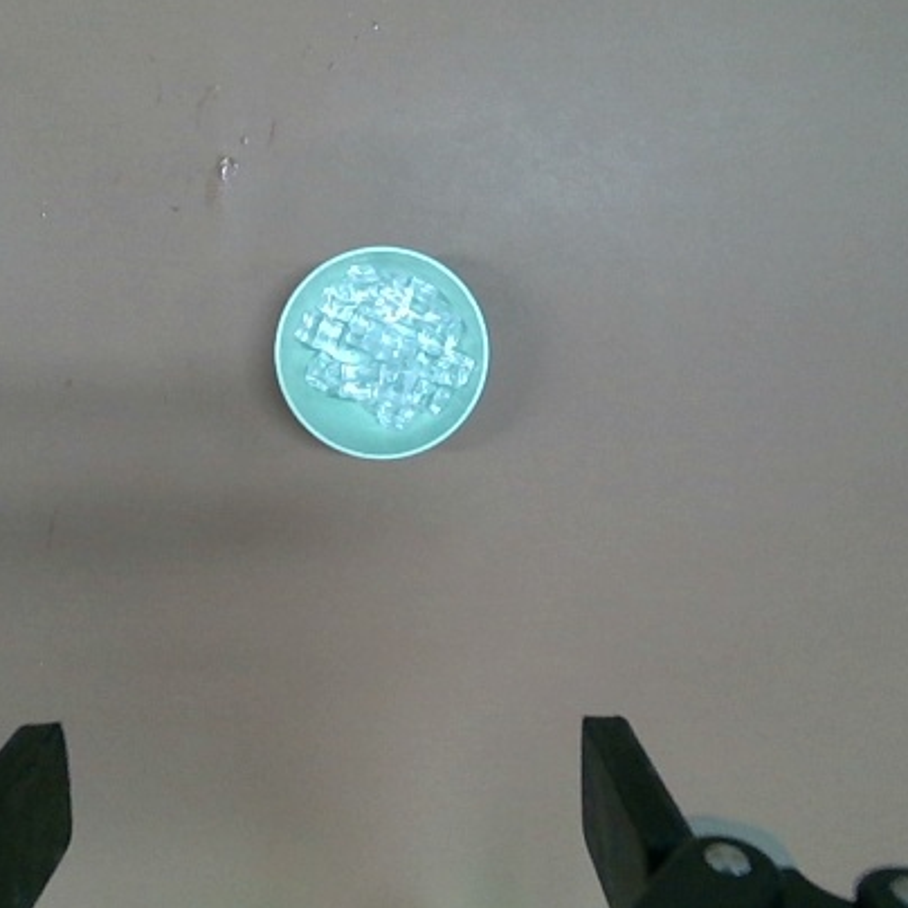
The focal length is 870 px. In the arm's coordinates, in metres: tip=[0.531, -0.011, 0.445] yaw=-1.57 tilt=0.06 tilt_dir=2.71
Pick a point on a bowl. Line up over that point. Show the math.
Bowl: pixel (340, 423)
Where the gripper would land: (375, 399)
Error right in the picture ~ -0.023 m
Error up in the picture ~ -0.015 m
Picture right, in the arm's axes = (cos(yaw), sin(yaw)) = (cos(-1.57), sin(-1.57)) = (0.001, -1.000)
Picture up, in the arm's axes = (-sin(yaw), cos(yaw)) = (1.000, 0.001)
Move = error right * picture right + error up * picture up = -0.023 * (0.001, -1.000) + (-0.015) * (1.000, 0.001) = (-0.015, 0.023) m
Goal = tip + move = (0.531, -0.011) + (-0.015, 0.023) = (0.516, 0.012) m
Length of the move = sqrt((-0.015)**2 + 0.023**2) = 0.027 m
Lined up before moving (within 0.02 m)? 0.027 >= 0.02, so no
